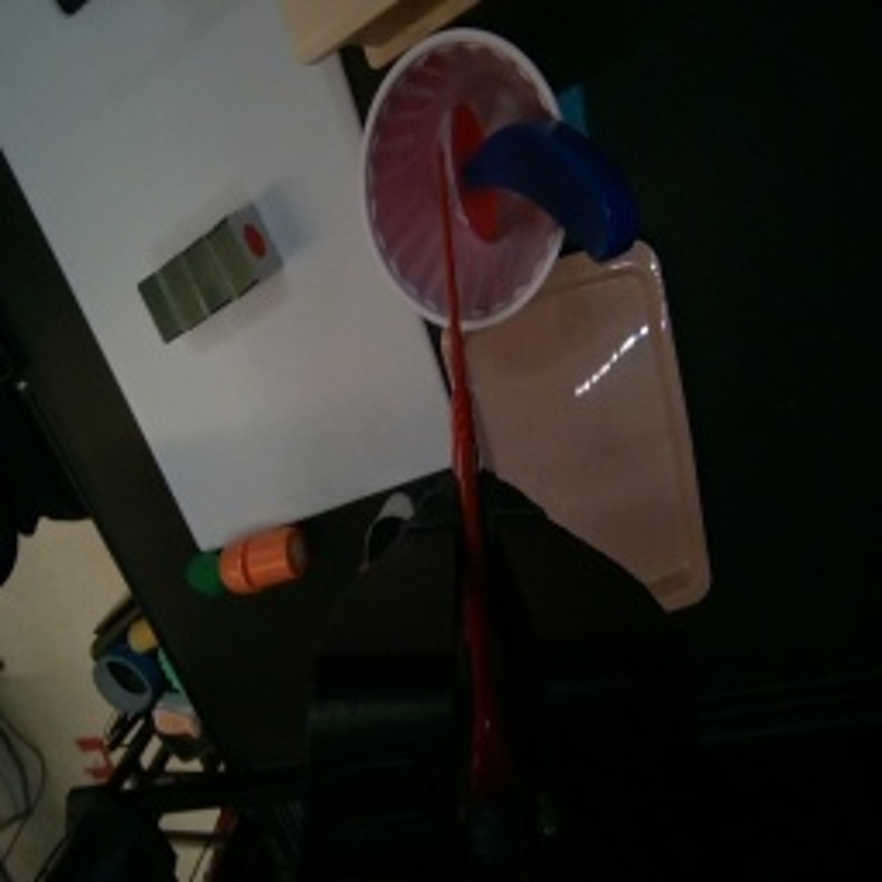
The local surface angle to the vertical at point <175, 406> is 90 deg.
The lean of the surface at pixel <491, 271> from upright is 17 deg.
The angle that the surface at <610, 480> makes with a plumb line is 90 deg.
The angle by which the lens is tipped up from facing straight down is 30 deg.
